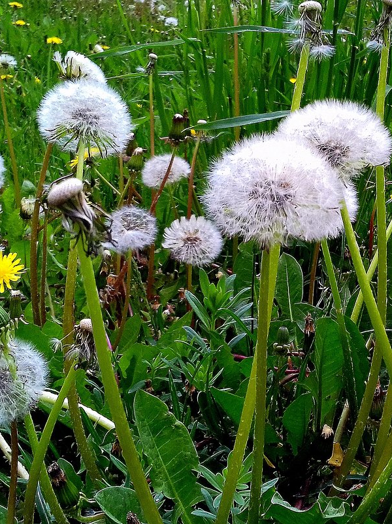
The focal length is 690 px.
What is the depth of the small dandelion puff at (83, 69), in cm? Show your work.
Edge pixels: (54, 52), (106, 83)
Actual size ≈ 2.5 cm
Size in the image = √((106 − 54)² + (83 − 52)²) = 61 px
Distance = focal length × actual size ÷ size in the image = 690 × 2.5 ÷ 61 = 28.3 cm
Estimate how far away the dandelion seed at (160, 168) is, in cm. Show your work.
Edge pixels: (141, 180), (189, 164)
Actual size ≈ 3.4 cm
Size in the image = √((189 − 141)² + (180 − 164)²) = 51 px
Distance = focal length × actual size ÷ size in the image = 690 × 3.4 ÷ 51 = 46.0 cm
